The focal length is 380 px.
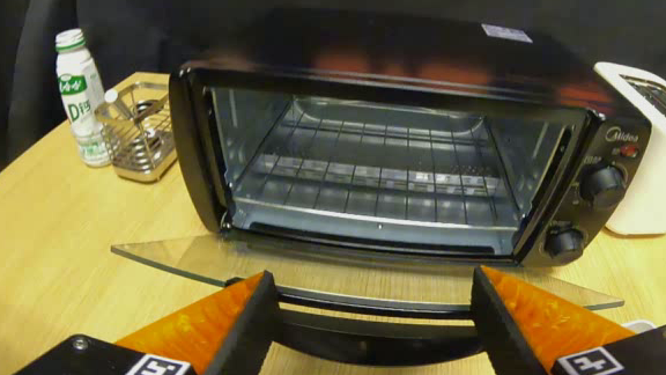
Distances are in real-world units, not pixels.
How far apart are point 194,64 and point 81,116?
0.819ft

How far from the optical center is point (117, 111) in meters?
0.339

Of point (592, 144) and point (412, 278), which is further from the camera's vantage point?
point (412, 278)

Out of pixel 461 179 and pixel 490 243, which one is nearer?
pixel 490 243

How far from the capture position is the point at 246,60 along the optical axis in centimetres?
22.7

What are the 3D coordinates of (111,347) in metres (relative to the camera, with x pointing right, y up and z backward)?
(-0.061, -0.053, -0.082)

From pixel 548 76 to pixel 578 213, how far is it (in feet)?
0.388

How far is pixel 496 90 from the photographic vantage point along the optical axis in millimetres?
201

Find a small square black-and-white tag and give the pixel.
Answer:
(158, 372)

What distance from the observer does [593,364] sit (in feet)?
0.217

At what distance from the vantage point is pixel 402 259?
0.306m

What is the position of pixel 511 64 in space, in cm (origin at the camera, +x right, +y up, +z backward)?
(13.2, 10.1, -24.4)

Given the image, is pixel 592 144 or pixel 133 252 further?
pixel 133 252

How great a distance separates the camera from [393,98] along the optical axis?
0.207m

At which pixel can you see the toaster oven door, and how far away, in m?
[195,258], 0.322 m

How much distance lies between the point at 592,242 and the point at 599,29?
486mm

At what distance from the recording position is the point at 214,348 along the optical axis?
10.0 centimetres

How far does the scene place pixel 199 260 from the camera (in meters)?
0.320

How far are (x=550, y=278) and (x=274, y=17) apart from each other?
39.0 cm
